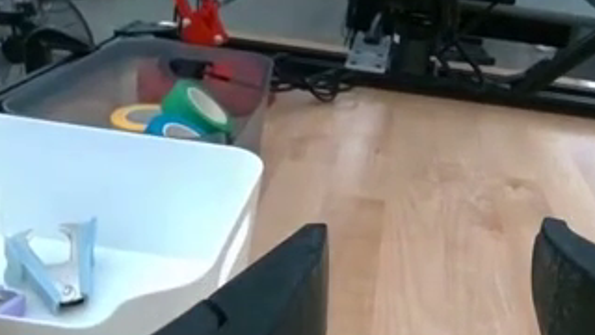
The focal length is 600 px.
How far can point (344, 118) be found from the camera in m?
0.64

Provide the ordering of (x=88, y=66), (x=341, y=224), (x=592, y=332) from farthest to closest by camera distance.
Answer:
(x=88, y=66) → (x=341, y=224) → (x=592, y=332)

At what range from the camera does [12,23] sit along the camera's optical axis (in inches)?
98.60

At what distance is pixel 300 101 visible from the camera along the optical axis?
675 millimetres

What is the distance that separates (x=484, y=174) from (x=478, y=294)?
185mm

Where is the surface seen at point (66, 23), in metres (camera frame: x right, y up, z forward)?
(-0.938, 0.593, 2.565)

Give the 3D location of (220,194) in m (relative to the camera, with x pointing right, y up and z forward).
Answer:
(-0.044, -0.016, 0.367)

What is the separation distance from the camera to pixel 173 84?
1.861 feet

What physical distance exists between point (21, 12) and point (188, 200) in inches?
97.16

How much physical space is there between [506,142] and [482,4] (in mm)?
435

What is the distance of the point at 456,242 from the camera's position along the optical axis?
1.418 feet

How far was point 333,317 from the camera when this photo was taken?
35.5 centimetres

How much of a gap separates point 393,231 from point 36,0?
2.57m

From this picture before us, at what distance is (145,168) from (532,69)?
0.51 metres

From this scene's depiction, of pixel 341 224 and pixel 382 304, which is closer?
pixel 382 304

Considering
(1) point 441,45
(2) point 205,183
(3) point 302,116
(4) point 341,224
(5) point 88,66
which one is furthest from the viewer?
(1) point 441,45

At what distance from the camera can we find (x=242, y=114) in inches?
22.81

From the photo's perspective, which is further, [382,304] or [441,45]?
[441,45]

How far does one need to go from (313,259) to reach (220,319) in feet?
0.07

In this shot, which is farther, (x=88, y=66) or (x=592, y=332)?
(x=88, y=66)

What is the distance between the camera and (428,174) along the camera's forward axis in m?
0.53

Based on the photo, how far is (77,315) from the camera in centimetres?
33.9

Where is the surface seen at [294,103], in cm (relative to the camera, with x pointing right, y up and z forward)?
(-0.1, 7.1, 66.7)
